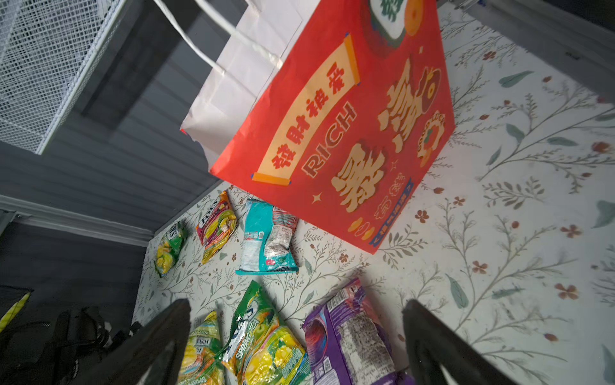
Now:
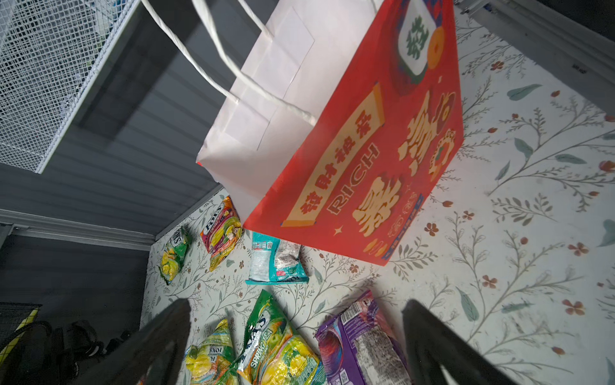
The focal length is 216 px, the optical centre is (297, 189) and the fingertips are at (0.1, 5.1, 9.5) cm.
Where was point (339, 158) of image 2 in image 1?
[312, 111]
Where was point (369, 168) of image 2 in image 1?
[346, 131]
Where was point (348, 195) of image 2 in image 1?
[324, 157]
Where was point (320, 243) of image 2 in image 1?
[299, 211]
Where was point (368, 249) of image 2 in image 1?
[353, 228]
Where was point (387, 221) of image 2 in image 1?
[371, 199]
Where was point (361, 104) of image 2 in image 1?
[332, 55]
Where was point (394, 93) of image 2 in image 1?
[369, 52]
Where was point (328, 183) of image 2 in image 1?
[301, 138]
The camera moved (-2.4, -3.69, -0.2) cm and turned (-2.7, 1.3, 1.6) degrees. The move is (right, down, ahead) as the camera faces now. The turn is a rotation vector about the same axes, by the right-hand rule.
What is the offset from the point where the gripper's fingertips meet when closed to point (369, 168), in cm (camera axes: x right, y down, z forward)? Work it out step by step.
Same point in image 1: (346, 131)
Lens distortion: small
Corrected for the turn = (346, 131) rotated by (2.7, -1.3, -1.6) degrees = (340, 119)
Parallax in y = 119 - 168 = -49 px
Pixels from centre = 119 - 189 = -70 px
Depth = (focal length · move down - pixels from centre · move ahead) / parallax = (216 · (-3.69) - (-70) · (-0.2)) / (-49) = (-797.04 - 14) / (-49) = -811.04 / (-49) = 16.6 cm
Right of the camera ≈ 5.5 cm
Down from the camera ≈ -1.4 cm
Offset = (right, down, depth) - fingertips = (5.5, -1.4, 16.6) - (0.1, 5.1, 9.5) = (5.4, -6.5, 7.1) cm
Would closing now pinch that exact spot? no
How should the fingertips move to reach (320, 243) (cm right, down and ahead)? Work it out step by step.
Same point in image 1: (299, 211)
Lens distortion: small
Corrected for the turn = (299, 211) rotated by (2.7, -1.3, -1.6) degrees = (295, 201)
Parallax in y = 201 - 243 = -42 px
Pixels from centre = 201 - 189 = 12 px
Depth = (focal length · move down - pixels from centre · move ahead) / parallax = (216 · (-3.69) - 12 · (-0.2)) / (-42) = (-797.04 - (-2.4)) / (-42) = -794.64 / (-42) = 18.9 cm
Right of the camera ≈ 2.0 cm
Down from the camera ≈ 4.5 cm
Offset = (right, down, depth) - fingertips = (2.0, 4.5, 18.9) - (0.1, 5.1, 9.5) = (1.9, -0.6, 9.4) cm
Would closing now pinch that exact spot? no
